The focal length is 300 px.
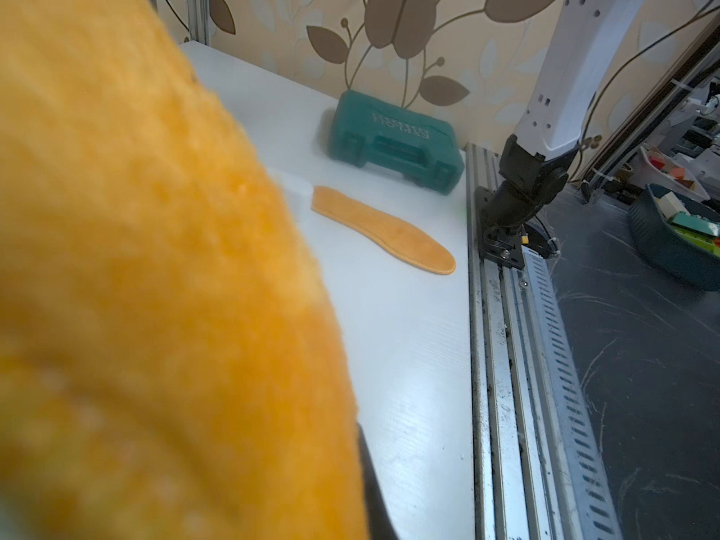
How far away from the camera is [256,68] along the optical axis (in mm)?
693

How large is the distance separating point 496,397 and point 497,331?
8.5 centimetres

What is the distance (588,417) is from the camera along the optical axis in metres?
0.345

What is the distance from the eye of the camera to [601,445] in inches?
12.92

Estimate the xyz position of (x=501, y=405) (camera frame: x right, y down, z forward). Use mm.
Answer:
(145, 131, 325)

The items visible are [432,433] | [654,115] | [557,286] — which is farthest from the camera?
[654,115]

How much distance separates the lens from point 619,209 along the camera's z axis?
29.47 inches

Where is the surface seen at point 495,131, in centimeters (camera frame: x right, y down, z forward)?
(32.0, -31.0, 74.4)

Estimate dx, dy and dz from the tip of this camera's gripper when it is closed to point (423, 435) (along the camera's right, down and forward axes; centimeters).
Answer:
(6.4, 9.1, 18.5)

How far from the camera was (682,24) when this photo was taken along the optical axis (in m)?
0.577

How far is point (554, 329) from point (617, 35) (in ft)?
1.013

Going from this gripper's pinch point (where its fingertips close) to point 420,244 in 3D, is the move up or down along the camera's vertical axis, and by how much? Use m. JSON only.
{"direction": "up", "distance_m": 0.085}

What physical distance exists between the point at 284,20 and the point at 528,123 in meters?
0.607

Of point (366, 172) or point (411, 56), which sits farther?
point (411, 56)

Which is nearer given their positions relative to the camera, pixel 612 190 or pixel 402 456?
pixel 402 456

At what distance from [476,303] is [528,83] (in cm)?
53.5

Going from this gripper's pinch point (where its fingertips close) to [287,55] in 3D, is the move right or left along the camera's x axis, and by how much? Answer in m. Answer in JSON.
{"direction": "left", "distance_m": 0.174}

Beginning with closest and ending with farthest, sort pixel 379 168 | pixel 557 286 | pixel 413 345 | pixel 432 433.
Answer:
1. pixel 432 433
2. pixel 413 345
3. pixel 557 286
4. pixel 379 168

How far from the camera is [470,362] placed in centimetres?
35.0

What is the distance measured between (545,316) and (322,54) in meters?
0.704

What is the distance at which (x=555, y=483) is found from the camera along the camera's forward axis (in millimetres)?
288

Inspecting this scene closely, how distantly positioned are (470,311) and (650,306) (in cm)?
34.9

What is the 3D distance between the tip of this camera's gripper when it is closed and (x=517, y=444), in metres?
0.280

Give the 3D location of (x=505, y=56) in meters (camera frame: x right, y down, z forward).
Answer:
(0.301, -0.419, 0.653)

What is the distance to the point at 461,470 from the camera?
0.894 feet

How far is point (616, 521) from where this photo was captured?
283 mm
